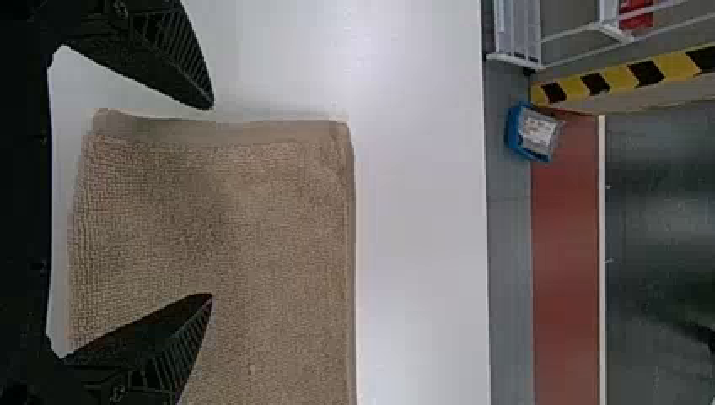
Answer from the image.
From where this photo was taken, how far away is the point at column 648, row 262?
About 3.07 metres.
Depth estimate for the point at column 688, row 26, please.
About 1.35 metres.
Tell me the distance from the viewpoint to the point at column 623, row 292.
About 2.75 metres.
I'd like to know which is nearer the camera: the point at column 646, row 113 or the point at column 226, row 218.
The point at column 226, row 218.
Please tell me the depth of the point at column 553, row 382 as seen from the camera.
About 2.15 metres.
Estimate depth: the point at column 157, row 206.
About 0.20 metres.
